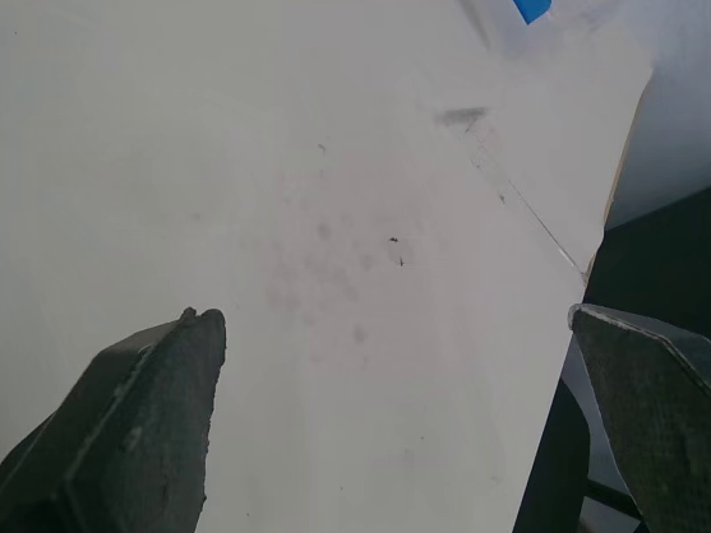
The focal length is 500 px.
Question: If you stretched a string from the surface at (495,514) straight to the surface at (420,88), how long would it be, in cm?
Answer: About 23.4 cm apart.

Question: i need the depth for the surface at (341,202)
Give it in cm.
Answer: The camera is 23.1 cm from the surface at (341,202).

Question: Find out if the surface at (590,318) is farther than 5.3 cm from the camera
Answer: yep

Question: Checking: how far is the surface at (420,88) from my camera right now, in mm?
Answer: The surface at (420,88) sits about 302 mm away.

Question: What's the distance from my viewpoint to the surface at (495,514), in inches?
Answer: 8.7 in, roughly.

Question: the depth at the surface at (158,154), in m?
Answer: Maybe 0.182 m.

